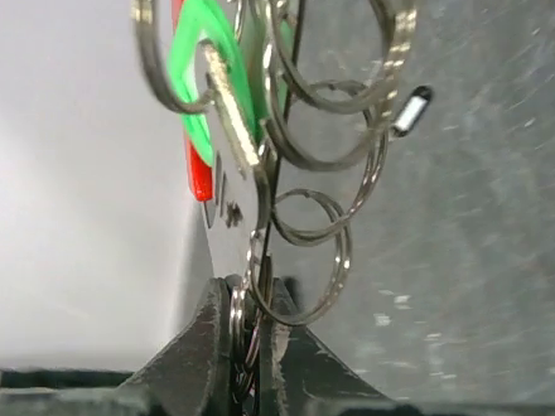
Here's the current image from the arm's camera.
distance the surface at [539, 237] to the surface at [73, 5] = 26.2 inches
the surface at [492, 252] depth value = 15.0 inches
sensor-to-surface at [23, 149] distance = 26.3 inches
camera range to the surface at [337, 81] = 23.0 inches
